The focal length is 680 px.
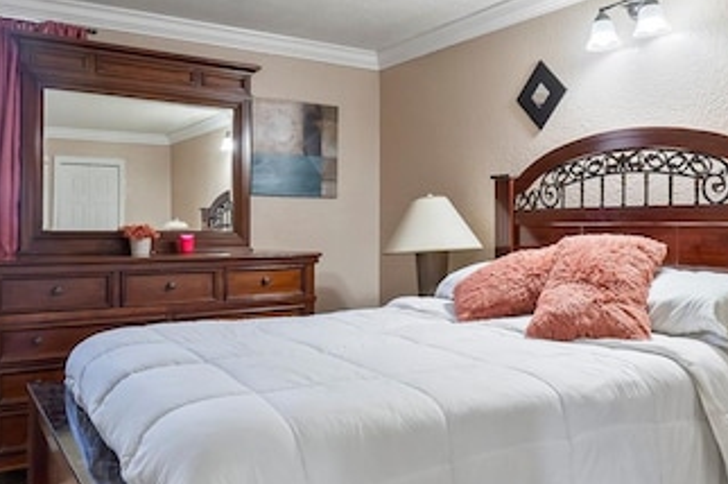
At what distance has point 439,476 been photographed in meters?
1.48

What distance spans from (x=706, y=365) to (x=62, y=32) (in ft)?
11.3

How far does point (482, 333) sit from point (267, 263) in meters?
1.68

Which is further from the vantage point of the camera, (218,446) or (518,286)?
(518,286)

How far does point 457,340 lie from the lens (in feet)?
7.63

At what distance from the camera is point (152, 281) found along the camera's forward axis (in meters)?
3.49

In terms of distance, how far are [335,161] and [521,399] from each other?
10.5 ft

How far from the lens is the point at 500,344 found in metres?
2.24

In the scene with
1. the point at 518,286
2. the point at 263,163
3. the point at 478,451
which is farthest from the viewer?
the point at 263,163

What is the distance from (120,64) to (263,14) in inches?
32.8

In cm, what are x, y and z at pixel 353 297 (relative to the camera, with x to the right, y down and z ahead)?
(-6, 37, 473)

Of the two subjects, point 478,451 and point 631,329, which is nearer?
point 478,451

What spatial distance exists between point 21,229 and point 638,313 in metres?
3.00

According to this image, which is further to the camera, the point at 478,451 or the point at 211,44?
the point at 211,44

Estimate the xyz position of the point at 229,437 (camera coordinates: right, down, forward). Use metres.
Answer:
(-0.25, 0.37, 1.32)

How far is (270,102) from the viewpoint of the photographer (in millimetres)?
4384

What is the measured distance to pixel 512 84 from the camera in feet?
12.0

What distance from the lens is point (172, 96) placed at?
3946 mm

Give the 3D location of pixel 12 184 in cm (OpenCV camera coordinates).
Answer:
(-177, -30, 355)

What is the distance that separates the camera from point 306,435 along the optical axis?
1.39 metres

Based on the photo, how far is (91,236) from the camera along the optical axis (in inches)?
147

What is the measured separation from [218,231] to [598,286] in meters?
2.43

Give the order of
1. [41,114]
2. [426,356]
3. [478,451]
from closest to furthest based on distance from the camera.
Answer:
[478,451] → [426,356] → [41,114]
